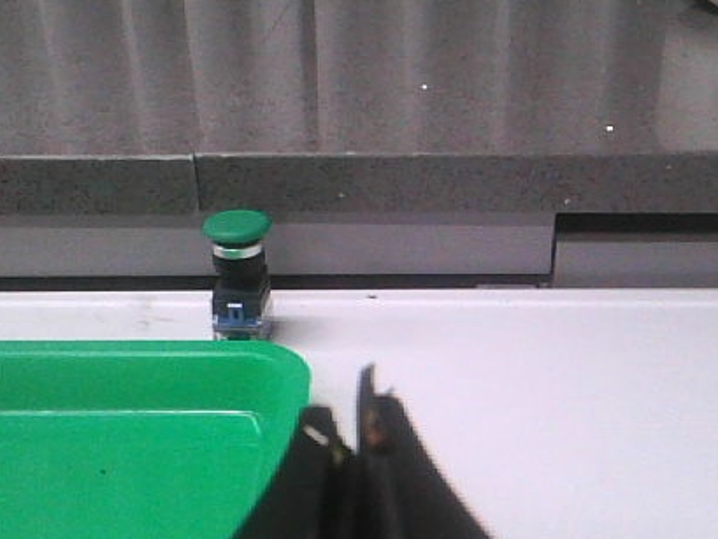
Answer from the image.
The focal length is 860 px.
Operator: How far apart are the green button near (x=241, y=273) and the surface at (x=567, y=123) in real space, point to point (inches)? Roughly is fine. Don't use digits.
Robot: ten inches
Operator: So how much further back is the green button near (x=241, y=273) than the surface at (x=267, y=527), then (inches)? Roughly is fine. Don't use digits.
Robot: fifteen inches
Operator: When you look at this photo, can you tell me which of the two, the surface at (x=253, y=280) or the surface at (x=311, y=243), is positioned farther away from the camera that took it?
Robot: the surface at (x=311, y=243)
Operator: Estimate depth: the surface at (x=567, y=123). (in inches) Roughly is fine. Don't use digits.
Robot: twenty-three inches
